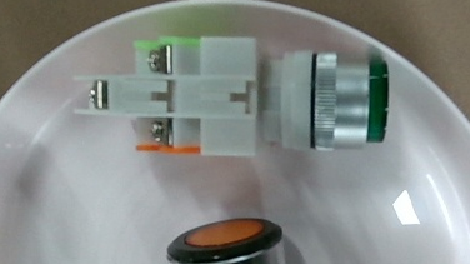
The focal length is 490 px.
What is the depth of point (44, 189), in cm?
16.3
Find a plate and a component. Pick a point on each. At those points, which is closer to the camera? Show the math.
Plate: pixel (406, 255), depth: about 15.9 cm
Component: pixel (195, 96), depth: about 12.3 cm
Comparison: 12.3 < 15.9
Answer: component
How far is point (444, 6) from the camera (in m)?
0.149
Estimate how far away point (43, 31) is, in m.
0.160
